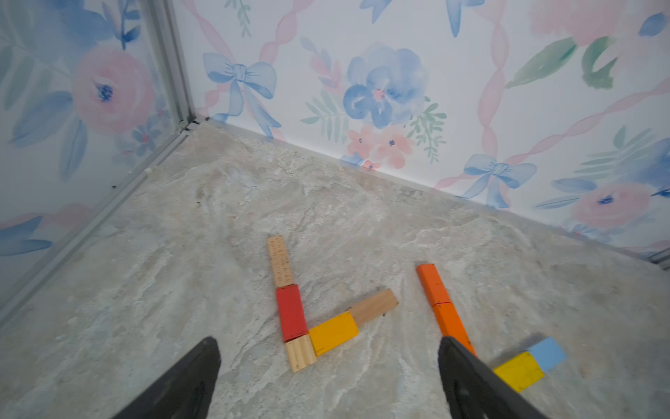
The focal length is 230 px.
In the tool frame, the light blue block @ (548,354)'s up/down displacement from the approach line is 0.235 m down.
The gap between the jaw tips and the yellow block @ (333,332) is about 0.213 m.
The left/right gap between the gripper fingers and the light blue block @ (548,354) measures 0.316 m to the right.
To grasp the orange block @ (431,281), the jaws have to slide right.
Centering the tool tip on the red block @ (291,313) calls for a sideways translation of 0.048 m to the left.
